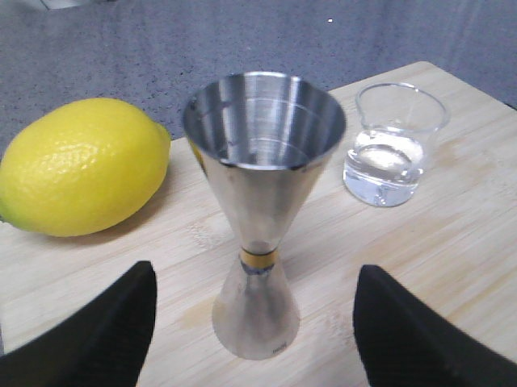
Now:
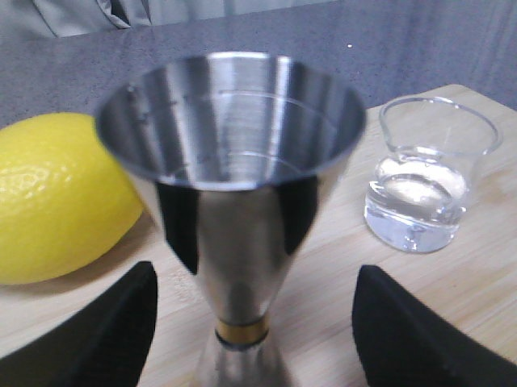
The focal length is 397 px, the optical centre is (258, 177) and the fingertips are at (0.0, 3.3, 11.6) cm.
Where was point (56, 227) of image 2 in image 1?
[105, 191]
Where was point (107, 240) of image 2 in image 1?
[141, 200]
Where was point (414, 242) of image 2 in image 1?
[382, 198]
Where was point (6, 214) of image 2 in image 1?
[67, 181]
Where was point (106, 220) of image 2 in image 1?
[141, 185]
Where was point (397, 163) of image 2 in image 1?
[369, 137]
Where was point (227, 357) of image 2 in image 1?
[249, 277]
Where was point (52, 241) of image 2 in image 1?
[102, 202]
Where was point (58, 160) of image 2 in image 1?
[104, 139]
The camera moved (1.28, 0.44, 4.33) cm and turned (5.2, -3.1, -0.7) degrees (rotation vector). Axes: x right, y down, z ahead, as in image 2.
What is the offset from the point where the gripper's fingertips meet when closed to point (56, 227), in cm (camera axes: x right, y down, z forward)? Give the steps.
Match in image 1: (105, 191)
Lens distortion: small
Without the rotation = (105, 191) rotated by (-5.2, 3.1, 0.7) degrees = (128, 225)
Shift in x = 128 − 56 = 72 px
Pixels from centre = 128 − 258 = -130 px
Depth = (focal length × move right − pixels from centre × move ahead) / shift = (397 × 1.28 − (-130) × 4.33) / 72 = (508.16 − (-562.9)) / 72 = 1071.06 / 72 = 14.9 cm
Right of the camera = (x − centre x) × depth / focal length = (56 − 258) × 14.9 / 397 = -7.6 cm
Down from the camera = (y − centre y) × depth / focal length = (227 − 177) × 14.9 / 397 = 1.9 cm
Offset = (right, down, depth) − fingertips = (-7.6, 1.9, 14.9) − (0.0, 3.3, 11.6) = (-7.6, -1.4, 3.3) cm
Is that point where the fingertips would close? no
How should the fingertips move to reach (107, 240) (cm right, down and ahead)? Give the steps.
Match in image 1: (141, 200)
Lens distortion: small
Without the rotation = (141, 200) rotated by (-5.2, 3.1, 0.7) degrees = (163, 235)
Shift in x = 163 − 107 = 56 px
Pixels from centre = 163 − 258 = -95 px
Depth = (focal length × move right − pixels from centre × move ahead) / shift = (397 × 1.28 − (-95) × 4.33) / 56 = (508.16 − (-411.35)) / 56 = 919.51 / 56 = 16.4 cm
Right of the camera = (x − centre x) × depth / focal length = (107 − 258) × 16.4 / 397 = -6.2 cm
Down from the camera = (y − centre y) × depth / focal length = (240 − 177) × 16.4 / 397 = 2.6 cm
Offset = (right, down, depth) − fingertips = (-6.2, 2.6, 16.4) − (0.0, 3.3, 11.6) = (-6.2, -0.7, 4.8) cm
Is that point where the fingertips would close? no
